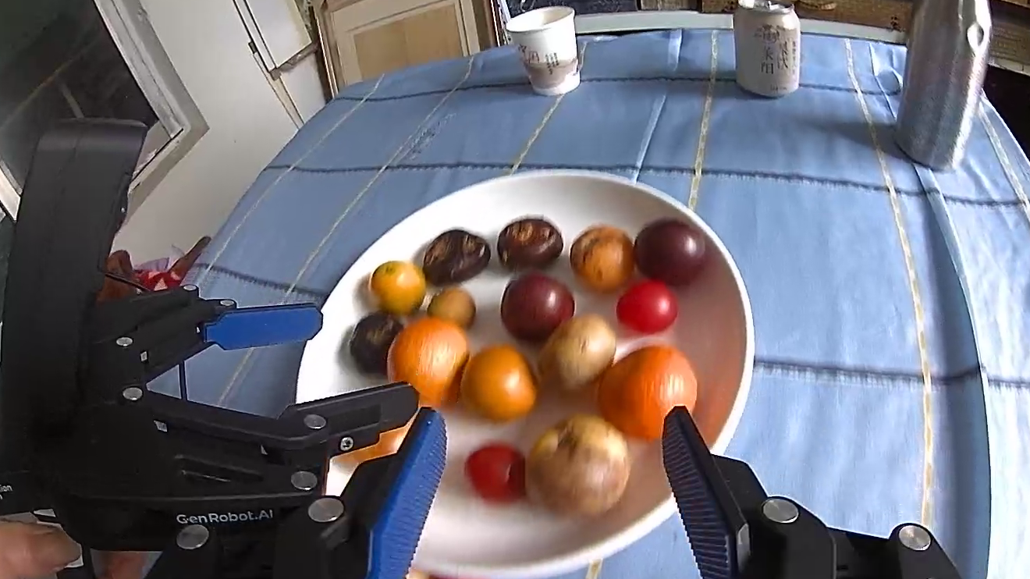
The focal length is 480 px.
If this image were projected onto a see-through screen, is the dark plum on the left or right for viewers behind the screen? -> left
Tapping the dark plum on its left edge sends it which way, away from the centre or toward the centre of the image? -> away from the centre
